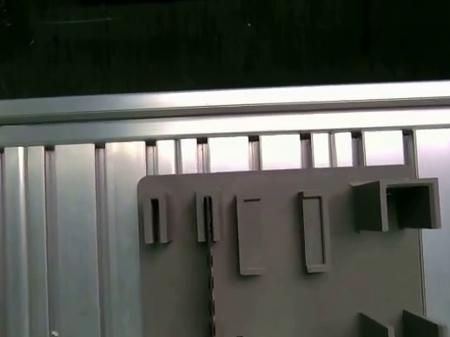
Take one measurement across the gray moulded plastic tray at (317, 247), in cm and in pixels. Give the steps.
Physical size: about 20.8 cm
Edges: (142, 299), (422, 288)
Apparent size = sqrt((422 - 142)^2 + (299 - 288)^2) = 280 px
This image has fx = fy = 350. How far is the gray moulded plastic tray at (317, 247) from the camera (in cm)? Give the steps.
Depth = focal length * physical size / apparent size = 350 * 20.8 / 280 = 26.0 cm
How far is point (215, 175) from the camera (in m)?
0.256
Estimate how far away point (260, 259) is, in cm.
24.6
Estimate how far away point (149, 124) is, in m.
0.264
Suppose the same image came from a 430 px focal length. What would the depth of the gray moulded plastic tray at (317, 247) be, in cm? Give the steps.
Depth = focal length * physical size / apparent size = 430 * 20.8 / 280 = 31.9 cm
